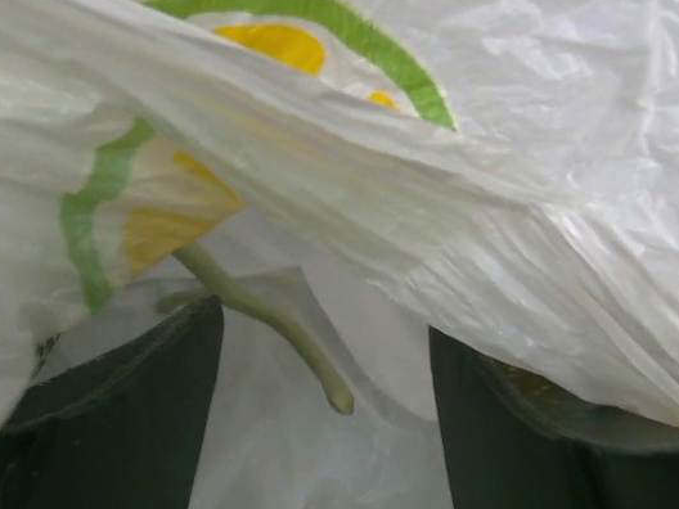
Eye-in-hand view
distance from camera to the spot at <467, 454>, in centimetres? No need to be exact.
10

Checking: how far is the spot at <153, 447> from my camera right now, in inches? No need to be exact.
4

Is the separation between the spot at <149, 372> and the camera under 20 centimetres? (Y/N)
Y

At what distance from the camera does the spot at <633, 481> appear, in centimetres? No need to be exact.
5

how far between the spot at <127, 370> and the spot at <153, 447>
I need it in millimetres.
14

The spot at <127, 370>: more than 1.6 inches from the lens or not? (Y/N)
Y

